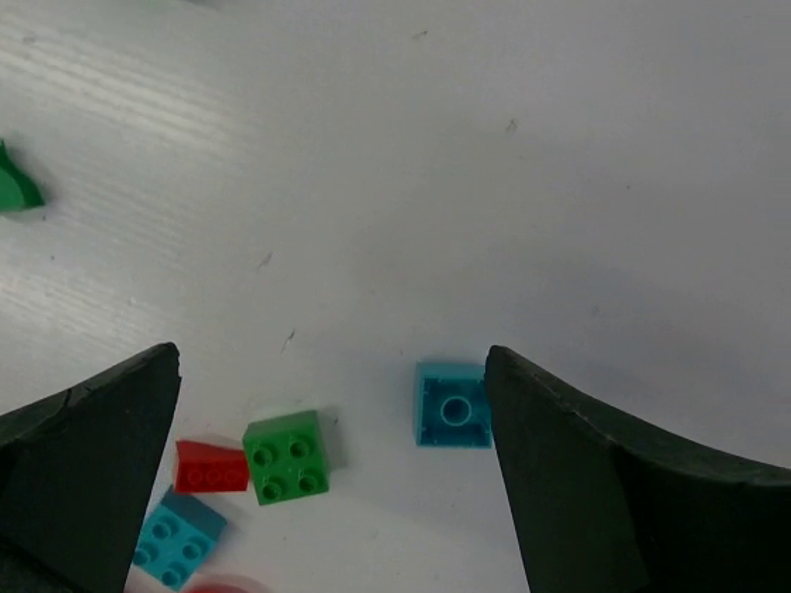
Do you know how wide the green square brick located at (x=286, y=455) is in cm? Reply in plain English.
The true width of the green square brick located at (x=286, y=455) is 3.2 centimetres.
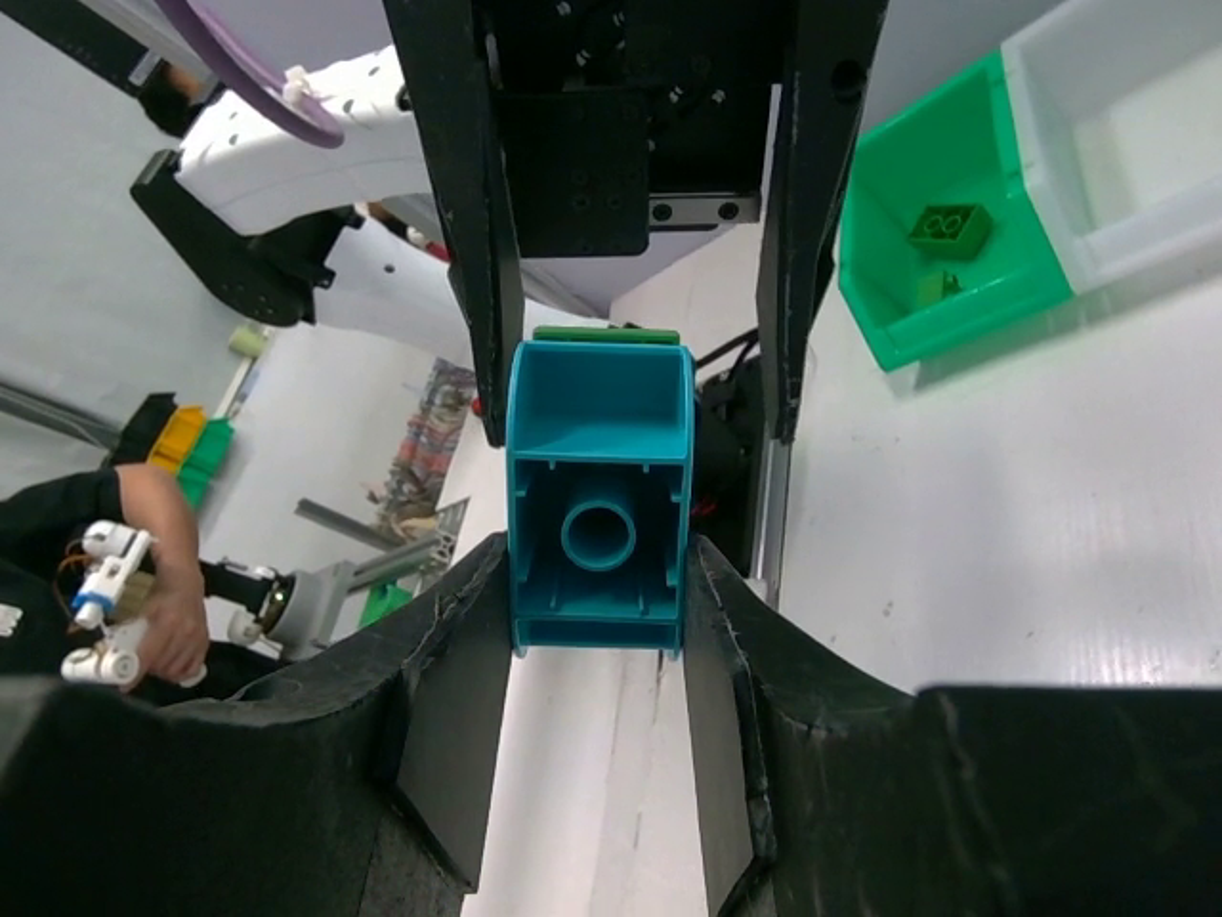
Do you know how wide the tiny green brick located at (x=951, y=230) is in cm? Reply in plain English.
The true width of the tiny green brick located at (x=951, y=230) is 5.4 centimetres.
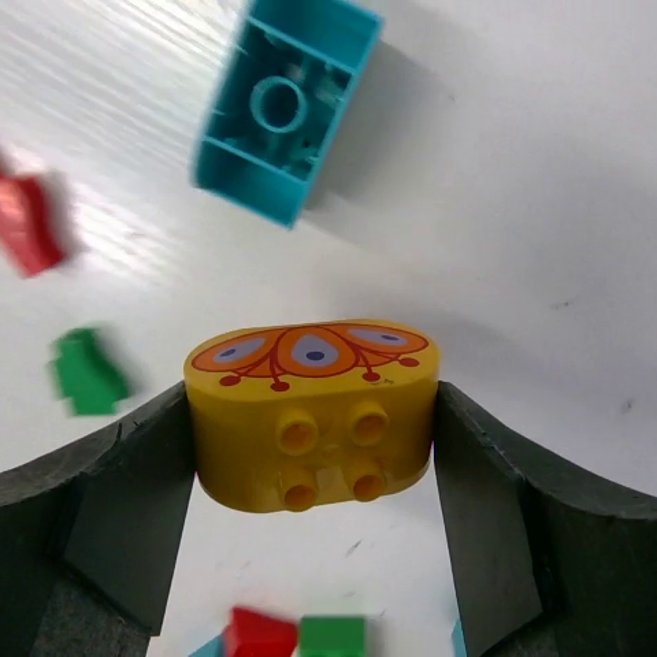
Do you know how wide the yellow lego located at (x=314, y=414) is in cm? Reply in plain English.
The true width of the yellow lego located at (x=314, y=414) is 5.5 centimetres.
